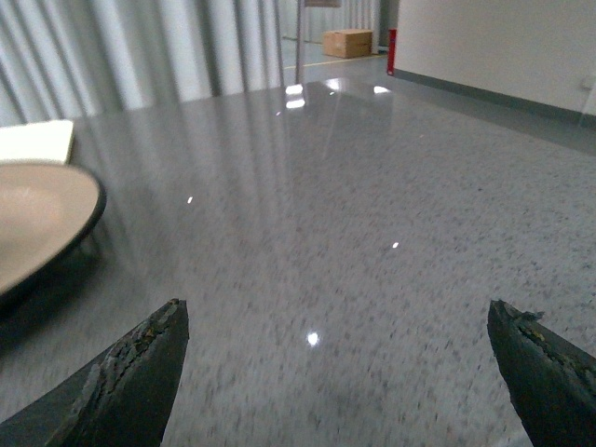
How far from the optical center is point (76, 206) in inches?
9.74

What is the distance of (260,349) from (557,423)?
0.140 meters

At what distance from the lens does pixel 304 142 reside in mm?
468

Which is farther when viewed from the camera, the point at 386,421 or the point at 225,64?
the point at 225,64

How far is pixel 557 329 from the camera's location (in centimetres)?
19.5

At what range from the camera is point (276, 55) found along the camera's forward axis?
27.49 inches

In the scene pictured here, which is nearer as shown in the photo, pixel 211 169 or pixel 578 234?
pixel 578 234

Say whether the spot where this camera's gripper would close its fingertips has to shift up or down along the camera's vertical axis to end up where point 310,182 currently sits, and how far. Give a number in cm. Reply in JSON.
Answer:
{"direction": "up", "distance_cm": 6.8}

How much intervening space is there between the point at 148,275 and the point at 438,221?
0.219 meters

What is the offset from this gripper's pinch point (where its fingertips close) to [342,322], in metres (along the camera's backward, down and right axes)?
(-0.106, 0.030, 0.017)

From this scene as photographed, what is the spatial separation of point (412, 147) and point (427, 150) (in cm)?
2.0

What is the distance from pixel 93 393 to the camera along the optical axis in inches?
2.54

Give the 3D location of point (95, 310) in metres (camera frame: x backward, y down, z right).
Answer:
(-0.222, 0.050, -0.123)

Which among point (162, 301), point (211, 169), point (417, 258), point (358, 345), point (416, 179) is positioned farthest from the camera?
point (211, 169)

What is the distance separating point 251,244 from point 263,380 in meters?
0.119

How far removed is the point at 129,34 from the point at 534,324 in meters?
0.683

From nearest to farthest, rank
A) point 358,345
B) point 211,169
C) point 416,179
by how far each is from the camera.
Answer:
point 358,345
point 416,179
point 211,169

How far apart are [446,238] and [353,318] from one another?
0.354 ft

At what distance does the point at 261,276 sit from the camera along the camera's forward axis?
24.5cm

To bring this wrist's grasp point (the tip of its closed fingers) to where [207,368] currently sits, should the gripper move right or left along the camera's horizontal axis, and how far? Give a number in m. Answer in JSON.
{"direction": "left", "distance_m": 0.053}

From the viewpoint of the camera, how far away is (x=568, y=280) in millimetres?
226

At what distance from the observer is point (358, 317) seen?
0.688ft

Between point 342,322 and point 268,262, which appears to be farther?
point 268,262

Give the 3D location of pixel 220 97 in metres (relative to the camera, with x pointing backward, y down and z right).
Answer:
(-0.714, -0.253, -0.151)

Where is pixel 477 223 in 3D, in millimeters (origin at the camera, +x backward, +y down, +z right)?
(-287, -4, 139)

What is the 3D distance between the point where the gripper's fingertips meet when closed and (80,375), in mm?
58

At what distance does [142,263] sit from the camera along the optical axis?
0.862ft
